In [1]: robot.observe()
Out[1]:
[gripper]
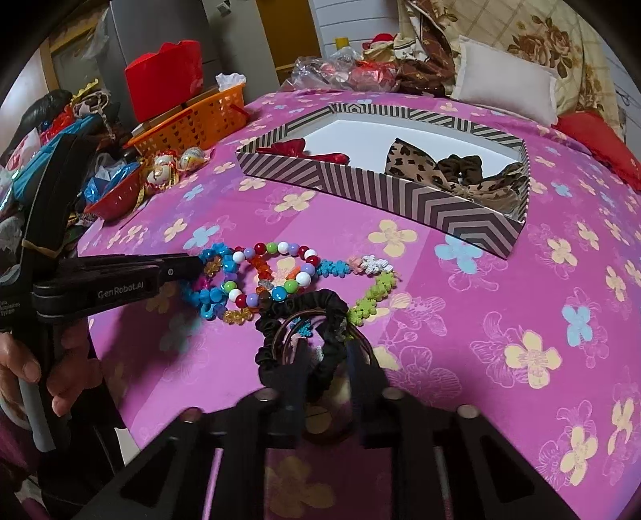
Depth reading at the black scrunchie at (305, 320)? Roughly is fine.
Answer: 6 inches
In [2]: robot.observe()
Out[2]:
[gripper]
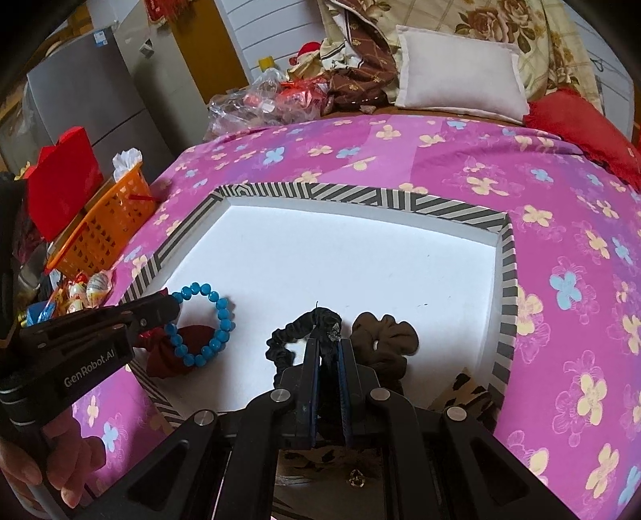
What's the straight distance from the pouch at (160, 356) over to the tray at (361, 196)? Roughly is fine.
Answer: 8 inches
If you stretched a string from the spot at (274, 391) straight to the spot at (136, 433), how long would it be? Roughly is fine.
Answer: 8 inches
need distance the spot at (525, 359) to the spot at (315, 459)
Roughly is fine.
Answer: 6 inches
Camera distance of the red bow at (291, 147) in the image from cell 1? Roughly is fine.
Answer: 11 inches
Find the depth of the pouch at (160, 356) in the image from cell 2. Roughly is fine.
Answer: 6 inches
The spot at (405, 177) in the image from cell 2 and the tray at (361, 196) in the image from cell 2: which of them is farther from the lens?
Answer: the spot at (405, 177) in the image from cell 2
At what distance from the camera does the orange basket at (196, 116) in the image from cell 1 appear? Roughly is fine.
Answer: 16 inches
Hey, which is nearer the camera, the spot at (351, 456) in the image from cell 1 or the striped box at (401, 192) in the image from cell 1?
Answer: the spot at (351, 456) in the image from cell 1
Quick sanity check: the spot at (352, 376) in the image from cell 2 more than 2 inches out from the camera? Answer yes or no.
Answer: yes
